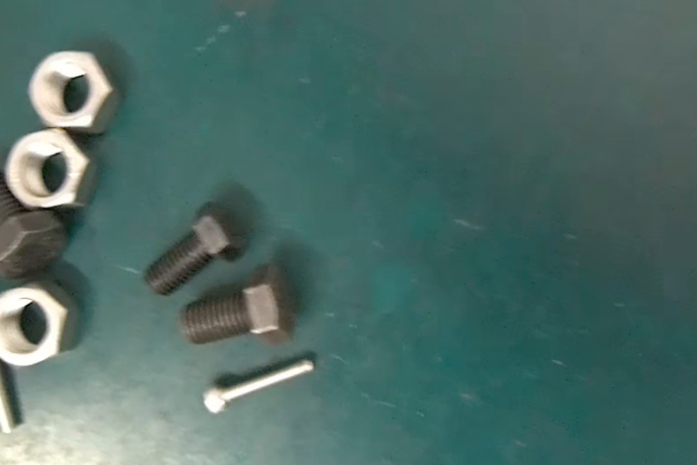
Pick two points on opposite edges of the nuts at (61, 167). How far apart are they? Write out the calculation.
Actual size ≈ 2.8 cm
Endpoints: (4, 171), (92, 166)
Size in pixels = sqrt((92 - 4)^2 + (171 - 166)^2) = 88 px
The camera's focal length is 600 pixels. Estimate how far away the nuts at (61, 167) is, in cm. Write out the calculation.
Distance from the camera = focal length * actual size / size in pixels = 600 * 2.8 / 88 = 19.1 cm
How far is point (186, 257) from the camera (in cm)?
19.4
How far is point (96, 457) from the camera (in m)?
0.202
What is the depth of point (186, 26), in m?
0.214
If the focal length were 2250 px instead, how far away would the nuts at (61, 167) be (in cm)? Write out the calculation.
Distance from the camera = focal length * actual size / size in pixels = 2250 * 2.8 / 88 = 71.6 cm
